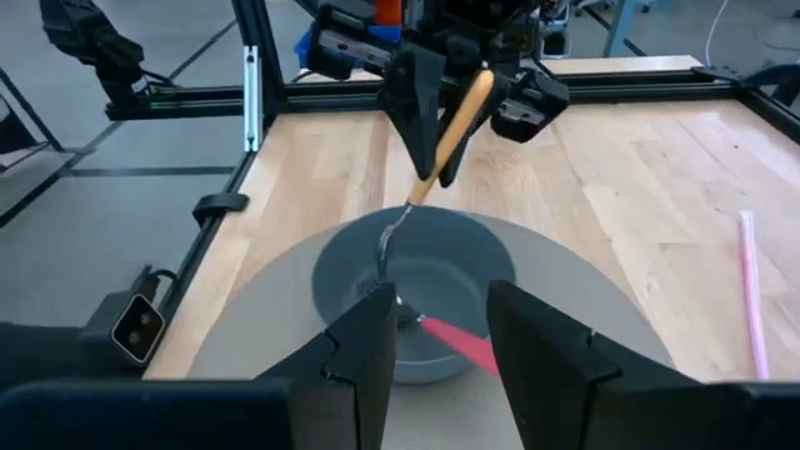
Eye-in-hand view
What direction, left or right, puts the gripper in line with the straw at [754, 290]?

right

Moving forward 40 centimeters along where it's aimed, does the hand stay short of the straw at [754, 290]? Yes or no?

no

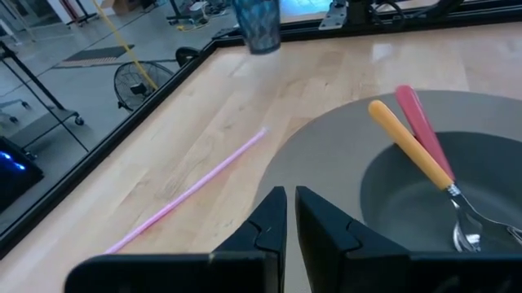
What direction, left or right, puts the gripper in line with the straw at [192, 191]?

left

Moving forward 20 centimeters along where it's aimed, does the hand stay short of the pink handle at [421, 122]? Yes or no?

no

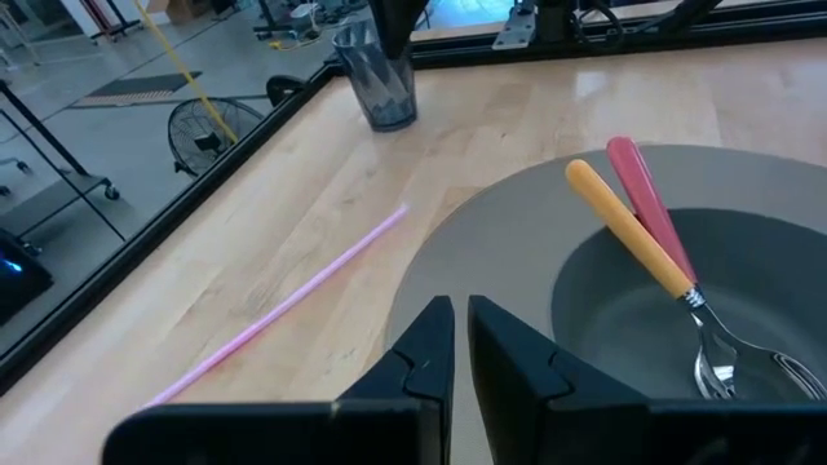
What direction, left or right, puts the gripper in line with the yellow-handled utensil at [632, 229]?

right

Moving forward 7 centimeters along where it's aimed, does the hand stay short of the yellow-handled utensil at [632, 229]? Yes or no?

yes

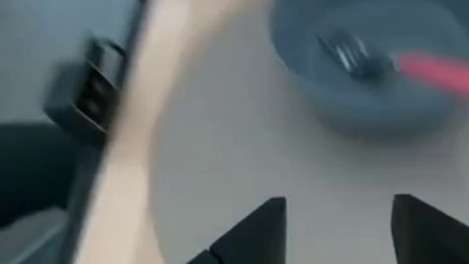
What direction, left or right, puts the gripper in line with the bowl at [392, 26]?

right

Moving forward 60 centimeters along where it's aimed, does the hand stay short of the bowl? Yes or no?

no

